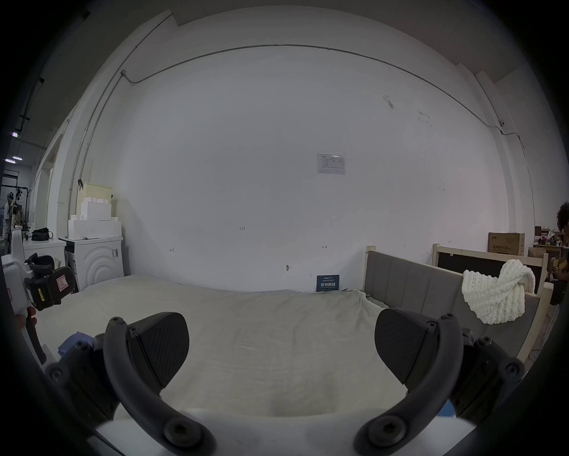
Find the distance between the spot at [419, 210] and the camera.
1.22m or so.
Tell me the distance between the camera and the spot at [294, 85].
Roughly 1.22m from the viewpoint.
Under 0.6m from the camera, the spot at [312, 152]? Write 1 for yes and 0 for no.
0
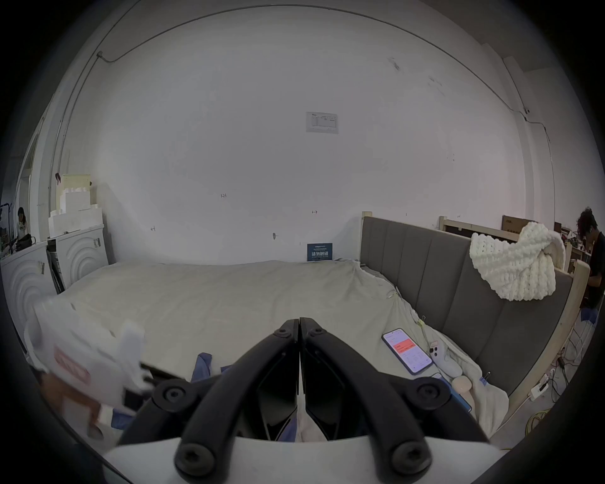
Find the distance between the spot at [266, 240] and the camera.
1.19m or so.
Tell me the distance between the camera and the spot at [219, 102].
Roughly 0.94m from the viewpoint.
Under 0.6m from the camera, the spot at [175, 373]? Write 1 for yes and 0 for no.
1
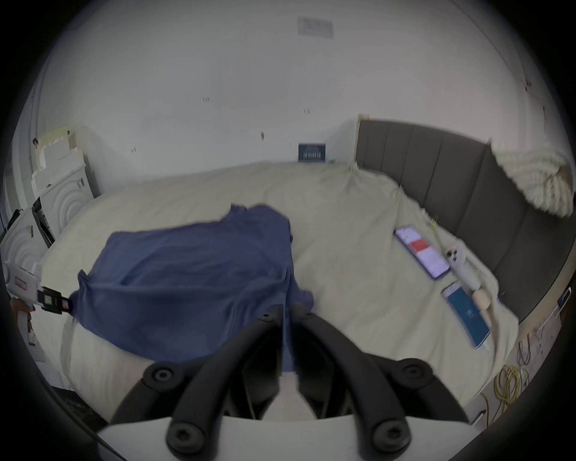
Find the distance between the spot at [208, 171] and the camera.
1.01m or so.
Tell me the distance between the camera and the spot at [257, 297].
Roughly 0.26m from the viewpoint.
Under 0.52m from the camera, the spot at [353, 110]? Write 1 for yes and 0 for no.
0
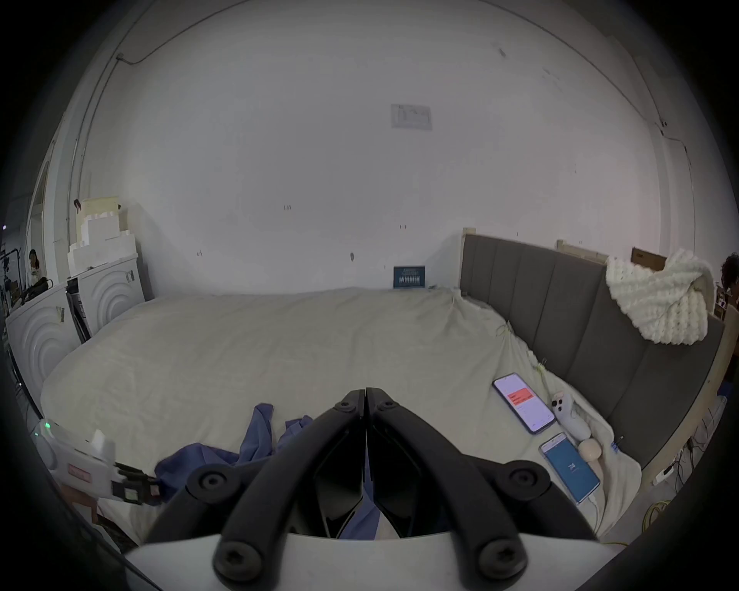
Find the distance between the spot at [493, 274] and the camera.
0.76m or so.
Tell me the distance between the camera and the spot at [535, 413].
Roughly 0.32m from the viewpoint.
Under 0.3m from the camera, the spot at [462, 333]? Write 1 for yes and 0 for no.
0
